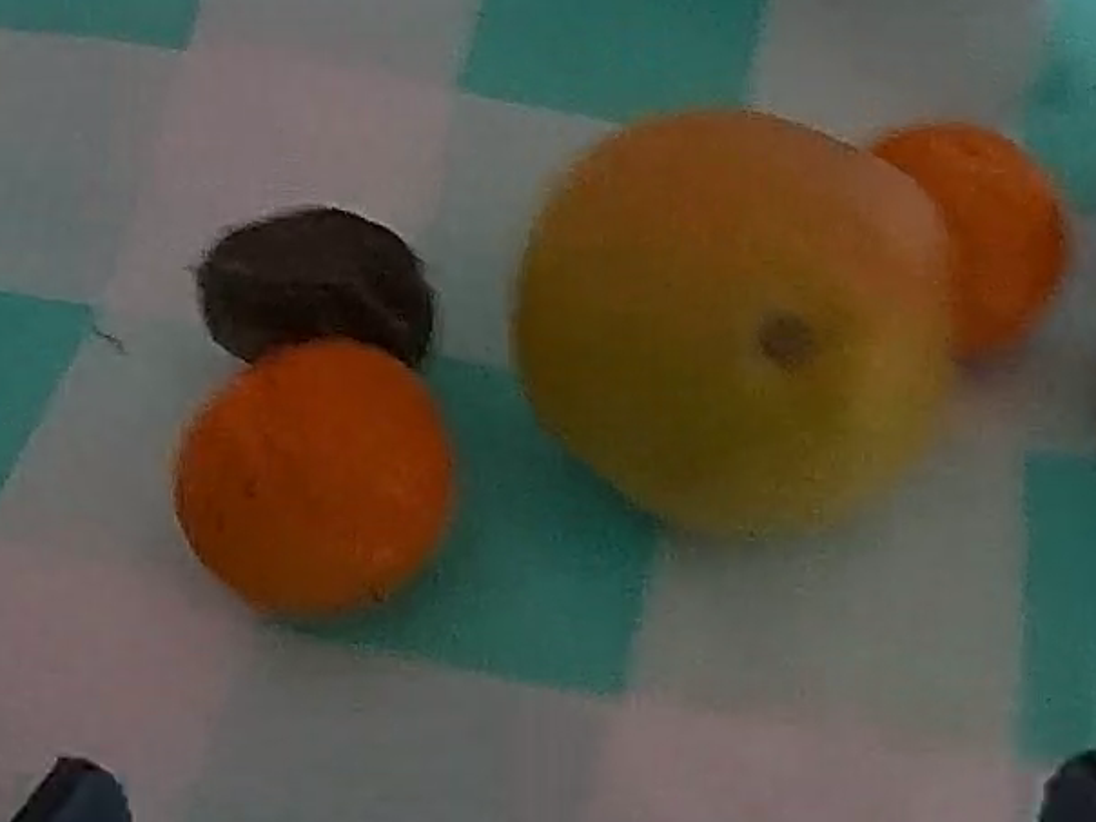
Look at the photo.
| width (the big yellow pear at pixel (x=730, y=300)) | 5.3 cm |
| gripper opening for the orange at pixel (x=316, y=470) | 3.6 cm |
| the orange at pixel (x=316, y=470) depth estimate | 13.5 cm |
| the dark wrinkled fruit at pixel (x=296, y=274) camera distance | 15.4 cm |
